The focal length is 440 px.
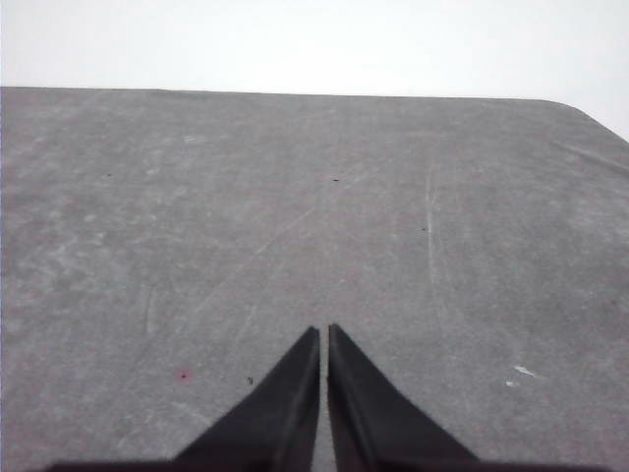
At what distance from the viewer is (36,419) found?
222 mm

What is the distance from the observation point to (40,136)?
520mm

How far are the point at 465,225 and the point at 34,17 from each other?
2.138 ft

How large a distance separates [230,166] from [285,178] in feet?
0.210

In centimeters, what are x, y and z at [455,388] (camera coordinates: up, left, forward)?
(-8.5, -7.3, 24.7)

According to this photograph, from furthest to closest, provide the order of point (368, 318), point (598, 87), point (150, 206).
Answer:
point (598, 87) > point (150, 206) > point (368, 318)

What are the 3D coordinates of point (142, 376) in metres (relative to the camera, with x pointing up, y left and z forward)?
(-0.078, 0.100, 0.246)

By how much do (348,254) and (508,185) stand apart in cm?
21.2

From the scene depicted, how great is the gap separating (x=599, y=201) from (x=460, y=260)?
19.3 cm

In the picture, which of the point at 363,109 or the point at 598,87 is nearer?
the point at 363,109

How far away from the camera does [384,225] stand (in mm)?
384

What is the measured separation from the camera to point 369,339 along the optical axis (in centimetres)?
27.4

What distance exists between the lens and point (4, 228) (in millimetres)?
360

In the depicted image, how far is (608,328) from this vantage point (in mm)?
290

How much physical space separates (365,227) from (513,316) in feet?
0.452

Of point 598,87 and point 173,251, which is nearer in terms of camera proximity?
point 173,251

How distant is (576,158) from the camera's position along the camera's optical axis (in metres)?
0.520

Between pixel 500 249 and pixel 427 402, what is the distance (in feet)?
0.558

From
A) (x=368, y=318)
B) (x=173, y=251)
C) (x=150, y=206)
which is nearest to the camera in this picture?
(x=368, y=318)

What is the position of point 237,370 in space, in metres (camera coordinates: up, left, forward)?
(-0.077, 0.048, 0.252)

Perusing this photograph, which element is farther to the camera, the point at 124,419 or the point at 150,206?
the point at 150,206

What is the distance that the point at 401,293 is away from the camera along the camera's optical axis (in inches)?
12.25

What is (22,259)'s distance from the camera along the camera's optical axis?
1.075 feet
